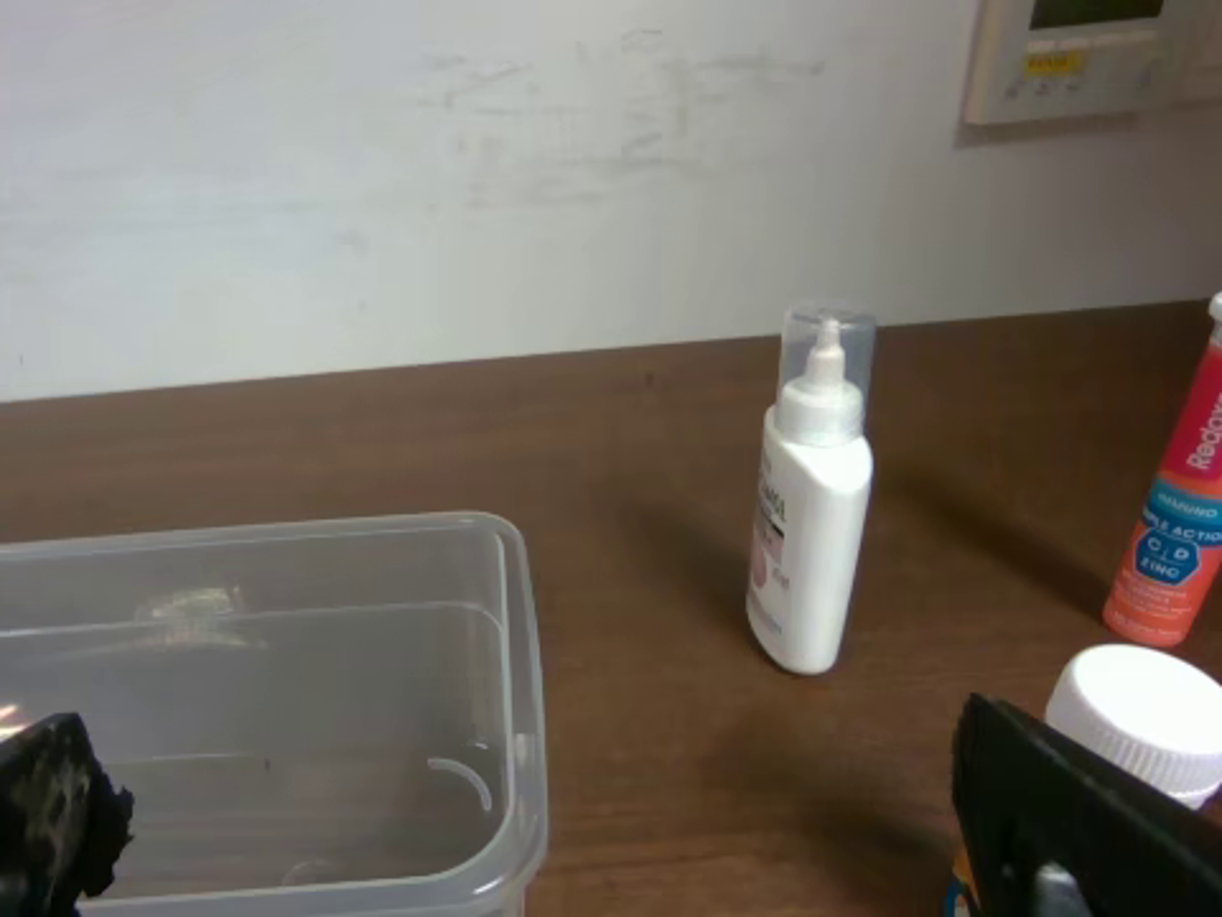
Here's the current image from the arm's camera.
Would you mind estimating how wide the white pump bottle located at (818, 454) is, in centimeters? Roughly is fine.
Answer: 4 centimeters
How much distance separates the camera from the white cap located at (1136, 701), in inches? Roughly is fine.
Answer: 7 inches
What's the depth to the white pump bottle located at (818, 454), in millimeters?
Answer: 281 millimeters
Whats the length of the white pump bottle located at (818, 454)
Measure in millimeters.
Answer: 139 millimeters
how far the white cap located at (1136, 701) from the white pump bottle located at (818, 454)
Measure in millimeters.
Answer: 126 millimeters
